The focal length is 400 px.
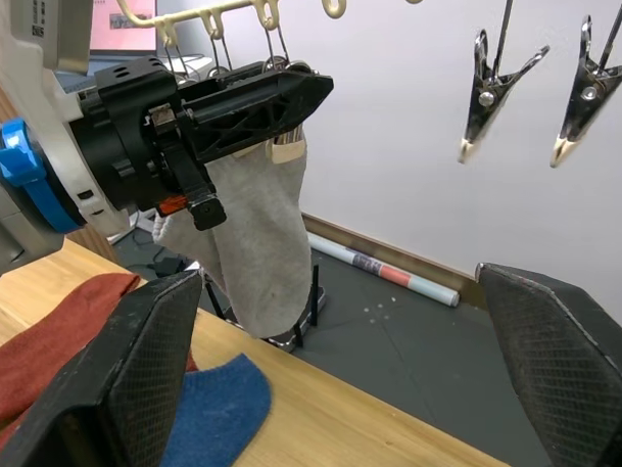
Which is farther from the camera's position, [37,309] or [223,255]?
[37,309]

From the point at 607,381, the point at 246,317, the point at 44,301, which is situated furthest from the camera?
the point at 44,301

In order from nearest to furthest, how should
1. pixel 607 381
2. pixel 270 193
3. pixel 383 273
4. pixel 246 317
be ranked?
1. pixel 607 381
2. pixel 270 193
3. pixel 246 317
4. pixel 383 273

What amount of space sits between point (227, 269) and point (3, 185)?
15.0 cm

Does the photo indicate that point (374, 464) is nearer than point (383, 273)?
Yes

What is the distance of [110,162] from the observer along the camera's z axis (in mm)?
152

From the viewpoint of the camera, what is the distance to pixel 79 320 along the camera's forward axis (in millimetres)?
364

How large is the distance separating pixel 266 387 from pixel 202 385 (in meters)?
0.049

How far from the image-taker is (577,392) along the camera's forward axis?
0.067m

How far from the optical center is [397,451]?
0.845 ft

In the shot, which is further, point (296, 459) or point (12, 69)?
point (296, 459)

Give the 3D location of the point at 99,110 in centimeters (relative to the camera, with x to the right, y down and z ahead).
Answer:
(-8.0, -4.6, 14.8)

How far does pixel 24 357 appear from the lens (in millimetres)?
330

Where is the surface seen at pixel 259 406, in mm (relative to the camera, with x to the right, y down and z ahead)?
(-37, 124, 284)

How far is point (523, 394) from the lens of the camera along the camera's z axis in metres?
0.084

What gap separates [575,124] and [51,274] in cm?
47.8

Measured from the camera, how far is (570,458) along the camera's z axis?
0.069 m

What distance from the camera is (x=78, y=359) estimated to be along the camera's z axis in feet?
0.210

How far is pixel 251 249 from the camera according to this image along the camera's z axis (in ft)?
0.894

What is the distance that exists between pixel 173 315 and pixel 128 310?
10 millimetres

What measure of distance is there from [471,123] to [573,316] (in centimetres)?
13.5

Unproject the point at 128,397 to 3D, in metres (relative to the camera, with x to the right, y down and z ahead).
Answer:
(-0.029, 0.026, 0.062)

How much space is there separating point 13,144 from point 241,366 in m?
0.223
